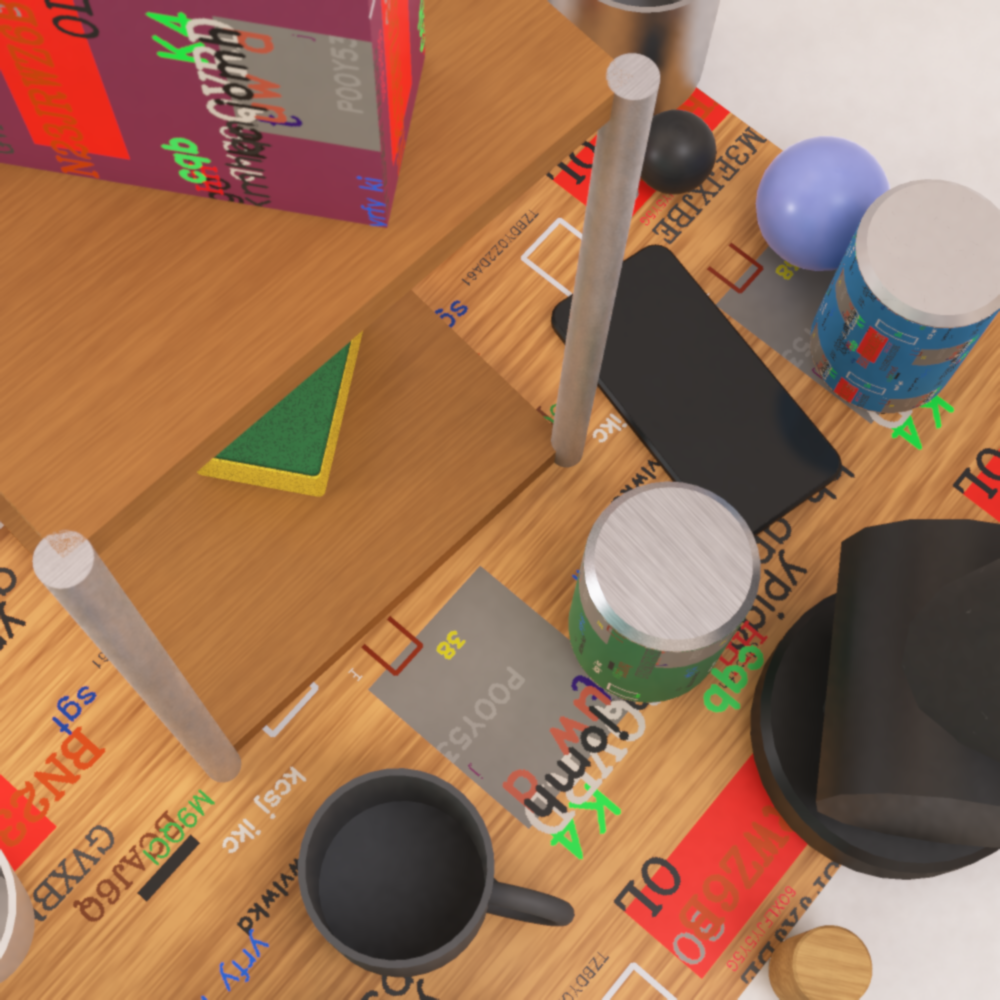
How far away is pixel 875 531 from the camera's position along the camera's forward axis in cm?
67.2

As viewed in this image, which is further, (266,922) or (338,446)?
(338,446)

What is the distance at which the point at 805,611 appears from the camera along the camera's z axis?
2.608 feet

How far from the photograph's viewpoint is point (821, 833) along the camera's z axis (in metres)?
0.729

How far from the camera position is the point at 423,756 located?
76.8 cm

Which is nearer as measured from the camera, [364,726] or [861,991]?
[861,991]

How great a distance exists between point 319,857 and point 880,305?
0.349m

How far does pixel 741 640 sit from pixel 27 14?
0.481m

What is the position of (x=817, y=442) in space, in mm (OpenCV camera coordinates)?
(156, -28, 814)

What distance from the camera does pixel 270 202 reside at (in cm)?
48.5

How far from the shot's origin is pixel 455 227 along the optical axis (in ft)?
1.606

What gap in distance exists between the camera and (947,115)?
88.6 centimetres

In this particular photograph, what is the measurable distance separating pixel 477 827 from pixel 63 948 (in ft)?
0.657

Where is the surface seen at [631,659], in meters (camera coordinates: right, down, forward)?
(0.056, 0.068, 0.705)

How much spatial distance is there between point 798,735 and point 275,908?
247mm

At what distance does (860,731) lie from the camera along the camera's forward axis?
2.114 feet

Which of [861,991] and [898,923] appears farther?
[898,923]
